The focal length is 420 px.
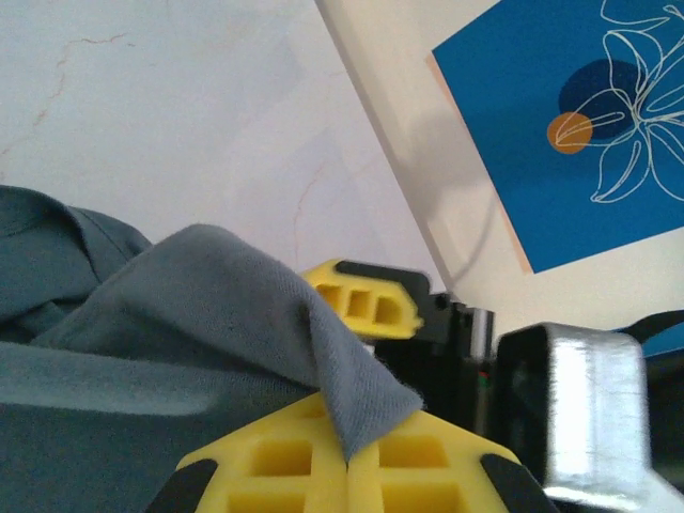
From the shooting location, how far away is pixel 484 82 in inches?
26.47

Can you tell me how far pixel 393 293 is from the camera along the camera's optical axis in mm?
164

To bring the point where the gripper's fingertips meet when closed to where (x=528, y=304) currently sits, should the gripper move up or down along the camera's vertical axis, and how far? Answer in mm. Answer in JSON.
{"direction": "down", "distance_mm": 48}

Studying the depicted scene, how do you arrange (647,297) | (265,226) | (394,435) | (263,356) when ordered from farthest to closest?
(647,297) → (265,226) → (263,356) → (394,435)

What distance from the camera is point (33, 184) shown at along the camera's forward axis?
0.293 m

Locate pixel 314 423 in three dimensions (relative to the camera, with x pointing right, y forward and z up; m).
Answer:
(-0.005, 0.075, -0.030)

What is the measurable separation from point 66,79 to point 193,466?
385 millimetres

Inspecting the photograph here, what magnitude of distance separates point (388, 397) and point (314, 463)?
0.065 feet

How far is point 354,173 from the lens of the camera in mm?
623

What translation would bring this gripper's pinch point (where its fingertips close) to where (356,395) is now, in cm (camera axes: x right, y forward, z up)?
(0.1, -1.9, 1.0)

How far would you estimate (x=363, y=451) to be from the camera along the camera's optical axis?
65mm

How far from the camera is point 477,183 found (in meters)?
0.717

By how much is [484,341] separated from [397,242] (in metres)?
0.479

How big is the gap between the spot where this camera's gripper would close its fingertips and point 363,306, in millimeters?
72

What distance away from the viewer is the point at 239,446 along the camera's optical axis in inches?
2.66

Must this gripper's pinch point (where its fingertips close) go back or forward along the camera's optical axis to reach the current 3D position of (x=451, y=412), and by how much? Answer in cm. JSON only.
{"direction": "forward", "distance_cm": 6.7}

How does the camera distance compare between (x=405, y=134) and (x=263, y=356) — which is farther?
(x=405, y=134)

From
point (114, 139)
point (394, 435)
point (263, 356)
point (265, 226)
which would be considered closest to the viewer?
point (394, 435)

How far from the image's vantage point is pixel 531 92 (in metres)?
0.640

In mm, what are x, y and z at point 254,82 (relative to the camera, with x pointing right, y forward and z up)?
(-109, 521, 215)

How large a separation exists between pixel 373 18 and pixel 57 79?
57.1cm

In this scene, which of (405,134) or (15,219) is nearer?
(15,219)

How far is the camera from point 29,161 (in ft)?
0.971

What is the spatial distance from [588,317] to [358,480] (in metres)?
0.735

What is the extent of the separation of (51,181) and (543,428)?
34.3 cm

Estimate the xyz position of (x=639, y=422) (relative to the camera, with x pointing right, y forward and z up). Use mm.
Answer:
(70, 98, -39)
